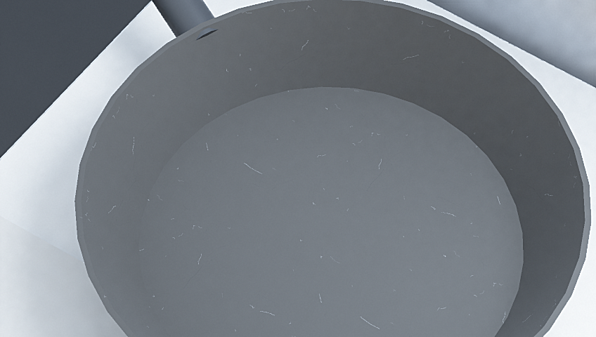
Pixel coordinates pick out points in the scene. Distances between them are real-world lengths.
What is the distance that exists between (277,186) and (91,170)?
3.80 inches

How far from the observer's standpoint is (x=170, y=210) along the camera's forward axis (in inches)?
35.12

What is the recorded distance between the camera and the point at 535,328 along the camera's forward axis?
0.81 metres

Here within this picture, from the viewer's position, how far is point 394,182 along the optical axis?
0.90 m

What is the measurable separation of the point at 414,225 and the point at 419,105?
73mm

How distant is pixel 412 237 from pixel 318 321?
0.215 feet

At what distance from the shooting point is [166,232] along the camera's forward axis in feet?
2.90

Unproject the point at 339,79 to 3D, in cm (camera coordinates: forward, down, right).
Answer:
(93.4, -4.5, 2.1)

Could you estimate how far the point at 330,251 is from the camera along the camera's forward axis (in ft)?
2.88

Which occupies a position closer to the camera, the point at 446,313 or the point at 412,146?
the point at 446,313

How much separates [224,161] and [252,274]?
67mm

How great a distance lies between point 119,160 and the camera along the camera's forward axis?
880mm

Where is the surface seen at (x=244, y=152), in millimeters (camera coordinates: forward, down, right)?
(912, -8, -27)

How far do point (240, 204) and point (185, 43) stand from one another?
8.5 cm

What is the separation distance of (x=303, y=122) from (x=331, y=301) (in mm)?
106

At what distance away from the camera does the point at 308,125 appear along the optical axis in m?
0.92

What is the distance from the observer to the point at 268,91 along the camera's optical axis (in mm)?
932

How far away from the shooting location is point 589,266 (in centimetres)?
88.2

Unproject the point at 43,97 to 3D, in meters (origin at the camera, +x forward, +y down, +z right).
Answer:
(1.878, -0.073, -0.262)
